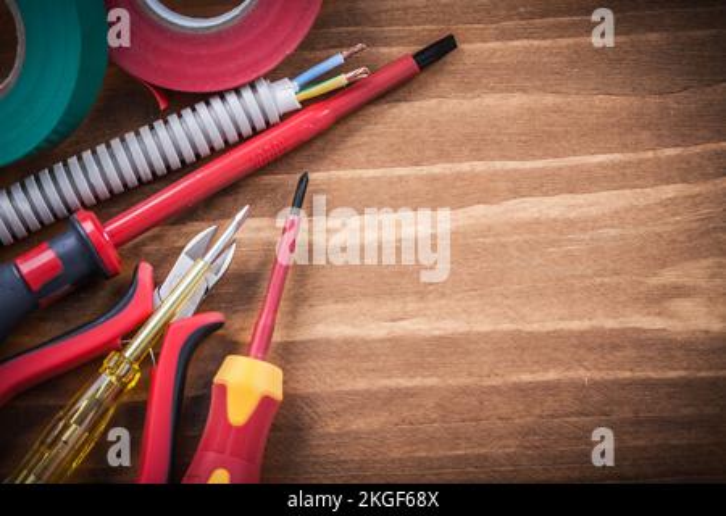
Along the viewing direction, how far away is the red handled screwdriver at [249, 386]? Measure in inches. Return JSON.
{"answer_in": 15.3}
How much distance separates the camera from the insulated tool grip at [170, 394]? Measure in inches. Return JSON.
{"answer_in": 15.6}
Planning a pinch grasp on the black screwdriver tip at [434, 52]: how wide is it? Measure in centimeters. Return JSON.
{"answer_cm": 0.6}
